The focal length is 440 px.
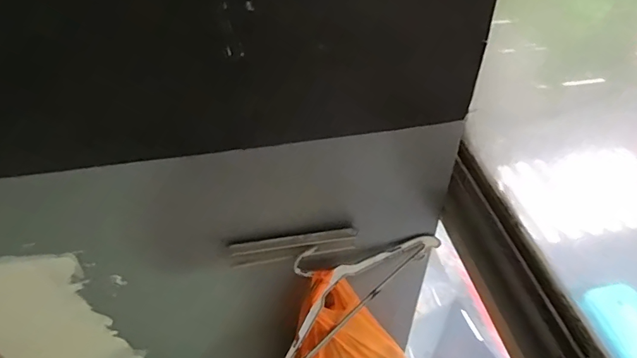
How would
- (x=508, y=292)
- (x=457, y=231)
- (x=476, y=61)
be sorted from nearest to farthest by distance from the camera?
(x=476, y=61) < (x=508, y=292) < (x=457, y=231)

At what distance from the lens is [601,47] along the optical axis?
661mm

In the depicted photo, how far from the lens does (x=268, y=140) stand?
0.665 metres

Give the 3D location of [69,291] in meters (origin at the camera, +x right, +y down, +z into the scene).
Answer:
(-0.413, 0.191, 0.779)

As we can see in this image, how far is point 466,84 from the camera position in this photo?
0.642 metres

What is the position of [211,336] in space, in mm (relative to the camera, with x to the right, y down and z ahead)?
(-233, 350, 992)

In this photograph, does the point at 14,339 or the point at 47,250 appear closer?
the point at 47,250

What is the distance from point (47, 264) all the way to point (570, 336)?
78.3cm

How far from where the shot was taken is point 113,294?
31.87 inches

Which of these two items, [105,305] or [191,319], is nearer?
[105,305]

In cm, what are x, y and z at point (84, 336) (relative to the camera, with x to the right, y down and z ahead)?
(-44.0, 30.1, 87.7)

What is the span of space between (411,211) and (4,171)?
70.3 centimetres

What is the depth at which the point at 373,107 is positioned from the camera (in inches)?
26.17

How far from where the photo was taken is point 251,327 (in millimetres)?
995

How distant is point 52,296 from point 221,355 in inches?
15.30

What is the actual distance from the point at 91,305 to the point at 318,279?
40.1 centimetres

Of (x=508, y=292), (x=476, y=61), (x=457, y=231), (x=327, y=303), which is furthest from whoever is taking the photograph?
(x=327, y=303)

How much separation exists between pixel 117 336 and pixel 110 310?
91 mm

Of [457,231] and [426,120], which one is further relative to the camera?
[457,231]

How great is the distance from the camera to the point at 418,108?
66.1 cm

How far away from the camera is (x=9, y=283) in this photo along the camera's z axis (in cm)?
73.0

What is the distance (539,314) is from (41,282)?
0.786 m

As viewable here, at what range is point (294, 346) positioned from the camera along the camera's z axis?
2.841 feet
